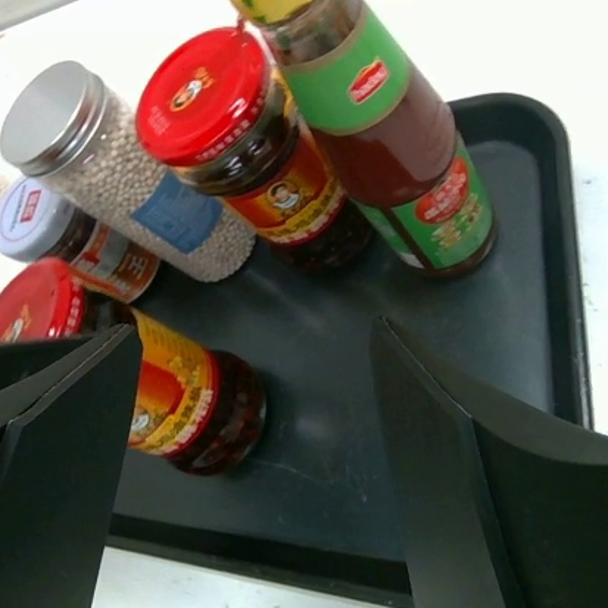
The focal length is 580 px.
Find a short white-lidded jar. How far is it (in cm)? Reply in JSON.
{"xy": [40, 224], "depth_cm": 32.8}
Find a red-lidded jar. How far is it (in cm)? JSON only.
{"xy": [220, 121], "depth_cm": 22.3}
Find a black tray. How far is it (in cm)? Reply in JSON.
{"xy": [302, 515], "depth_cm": 28.3}
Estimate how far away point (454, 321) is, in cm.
28.5
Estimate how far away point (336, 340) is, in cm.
31.3
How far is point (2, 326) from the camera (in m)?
0.24
